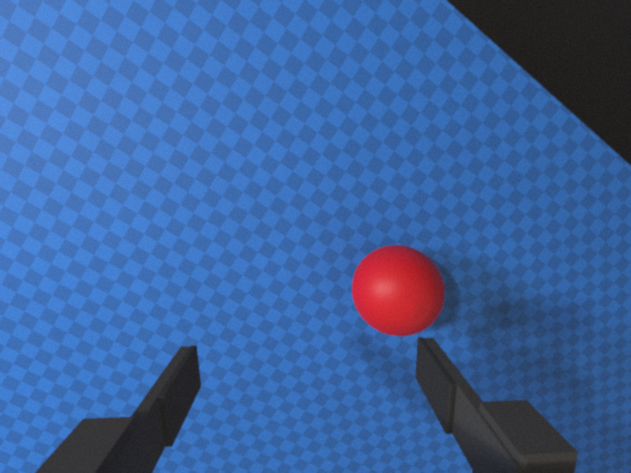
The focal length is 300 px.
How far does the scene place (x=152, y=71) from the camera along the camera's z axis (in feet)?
0.70

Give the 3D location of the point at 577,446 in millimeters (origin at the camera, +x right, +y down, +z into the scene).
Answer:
(273, 220, 313)

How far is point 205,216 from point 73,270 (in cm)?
11.1

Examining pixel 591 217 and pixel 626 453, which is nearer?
pixel 591 217

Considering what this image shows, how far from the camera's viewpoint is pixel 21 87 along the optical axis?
0.682ft

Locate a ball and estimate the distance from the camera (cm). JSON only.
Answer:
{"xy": [398, 290], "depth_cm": 19.3}

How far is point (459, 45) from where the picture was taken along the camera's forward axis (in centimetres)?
22.7

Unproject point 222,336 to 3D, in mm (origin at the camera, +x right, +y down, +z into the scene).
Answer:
(-79, 85, 256)

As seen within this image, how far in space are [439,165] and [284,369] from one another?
21.9 centimetres

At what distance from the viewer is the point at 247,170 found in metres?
0.23

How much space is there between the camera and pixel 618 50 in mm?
507

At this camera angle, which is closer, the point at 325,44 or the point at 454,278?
the point at 325,44

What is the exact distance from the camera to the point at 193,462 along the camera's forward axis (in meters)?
0.28

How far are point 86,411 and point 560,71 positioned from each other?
36.24 inches

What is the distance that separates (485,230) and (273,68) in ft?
0.71

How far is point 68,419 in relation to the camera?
258mm

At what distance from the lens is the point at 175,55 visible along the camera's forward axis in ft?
0.70
